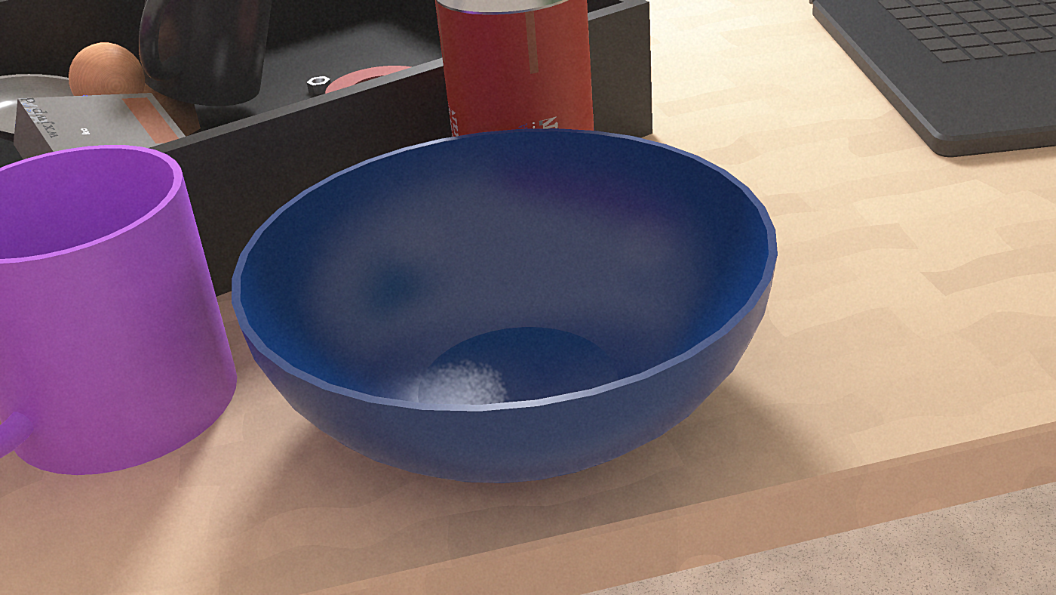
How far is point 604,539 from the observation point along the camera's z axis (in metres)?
0.381

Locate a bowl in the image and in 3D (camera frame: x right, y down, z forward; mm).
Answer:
[507, 299], at (-9, 1, 488)

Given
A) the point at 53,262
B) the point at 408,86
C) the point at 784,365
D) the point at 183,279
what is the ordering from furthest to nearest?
the point at 408,86
the point at 784,365
the point at 183,279
the point at 53,262

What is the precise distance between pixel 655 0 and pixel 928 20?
198mm

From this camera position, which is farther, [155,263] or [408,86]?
[408,86]

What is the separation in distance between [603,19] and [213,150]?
21.1 centimetres

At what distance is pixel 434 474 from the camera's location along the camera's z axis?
0.364 meters

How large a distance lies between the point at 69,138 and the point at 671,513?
35.2 centimetres

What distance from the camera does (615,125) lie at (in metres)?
0.617

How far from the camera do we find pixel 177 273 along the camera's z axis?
1.352 ft

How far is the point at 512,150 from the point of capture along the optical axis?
491 mm

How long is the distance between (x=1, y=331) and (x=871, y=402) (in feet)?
1.022

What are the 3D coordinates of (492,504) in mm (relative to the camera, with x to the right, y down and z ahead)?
(-12, 71, 394)

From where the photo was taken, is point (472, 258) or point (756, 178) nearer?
point (472, 258)

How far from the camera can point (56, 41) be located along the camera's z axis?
71.7cm

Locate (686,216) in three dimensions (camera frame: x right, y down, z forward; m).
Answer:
(0.064, -0.033, 0.462)

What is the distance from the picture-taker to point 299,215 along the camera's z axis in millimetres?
452

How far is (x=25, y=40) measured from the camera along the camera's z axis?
707 mm
